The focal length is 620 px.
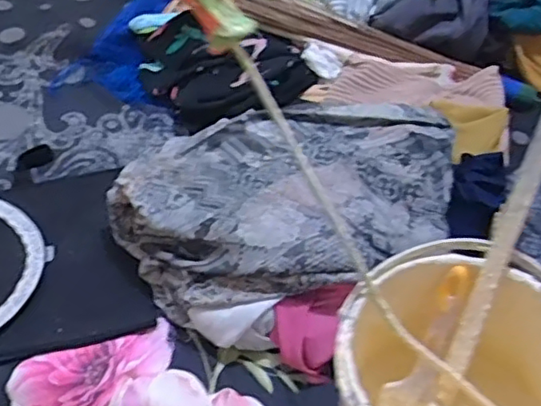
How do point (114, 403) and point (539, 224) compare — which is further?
point (539, 224)

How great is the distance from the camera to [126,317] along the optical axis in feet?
2.317

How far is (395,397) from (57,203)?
1.706ft

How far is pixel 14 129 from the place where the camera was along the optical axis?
0.942m

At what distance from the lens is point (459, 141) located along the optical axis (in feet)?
2.380

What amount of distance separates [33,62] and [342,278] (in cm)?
71.7

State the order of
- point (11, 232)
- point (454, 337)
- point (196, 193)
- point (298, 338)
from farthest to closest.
point (11, 232), point (196, 193), point (298, 338), point (454, 337)

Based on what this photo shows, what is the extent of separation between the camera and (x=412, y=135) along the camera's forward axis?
0.725 meters

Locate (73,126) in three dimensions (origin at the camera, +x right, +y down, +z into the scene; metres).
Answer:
(-0.296, -0.115, 0.946)

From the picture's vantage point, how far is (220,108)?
85.6 centimetres

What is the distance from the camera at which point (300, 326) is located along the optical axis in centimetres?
64.0

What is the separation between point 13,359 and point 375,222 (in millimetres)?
414

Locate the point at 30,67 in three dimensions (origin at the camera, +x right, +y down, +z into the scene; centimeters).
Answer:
(-40.1, -22.7, 105.6)

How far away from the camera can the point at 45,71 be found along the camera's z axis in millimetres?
1047

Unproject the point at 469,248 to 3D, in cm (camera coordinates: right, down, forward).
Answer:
(16.2, 3.7, 50.2)

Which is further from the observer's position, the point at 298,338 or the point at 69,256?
the point at 69,256

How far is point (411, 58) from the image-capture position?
3.044ft

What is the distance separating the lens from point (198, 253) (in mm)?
675

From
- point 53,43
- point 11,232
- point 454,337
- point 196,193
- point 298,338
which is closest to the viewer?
point 454,337

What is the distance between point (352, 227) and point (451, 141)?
7.35 inches

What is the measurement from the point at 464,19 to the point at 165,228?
1.935 ft

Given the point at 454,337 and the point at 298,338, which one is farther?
the point at 298,338

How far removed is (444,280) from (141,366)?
13.78 inches
